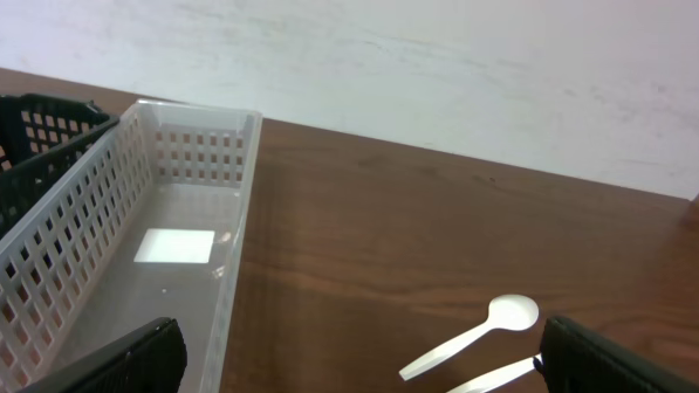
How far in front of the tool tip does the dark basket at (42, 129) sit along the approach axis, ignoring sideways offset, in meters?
Close to 0.282m.
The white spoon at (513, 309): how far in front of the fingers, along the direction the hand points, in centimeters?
19.9cm from the fingertips.
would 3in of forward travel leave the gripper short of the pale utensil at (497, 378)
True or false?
true
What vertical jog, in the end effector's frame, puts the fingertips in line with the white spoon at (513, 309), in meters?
It's 0.151m down in the gripper's frame.
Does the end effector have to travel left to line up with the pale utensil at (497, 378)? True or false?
false
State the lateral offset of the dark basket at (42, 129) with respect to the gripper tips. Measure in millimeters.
That's 298mm to the left.
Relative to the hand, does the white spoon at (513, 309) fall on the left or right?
Right, judging by the image.
